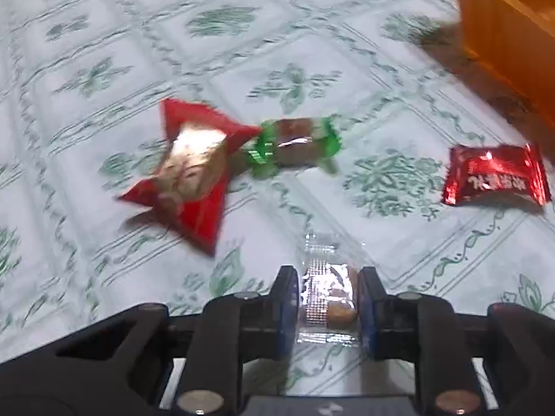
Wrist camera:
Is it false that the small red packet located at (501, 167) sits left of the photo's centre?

Yes.

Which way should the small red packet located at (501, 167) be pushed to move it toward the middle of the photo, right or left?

Left.

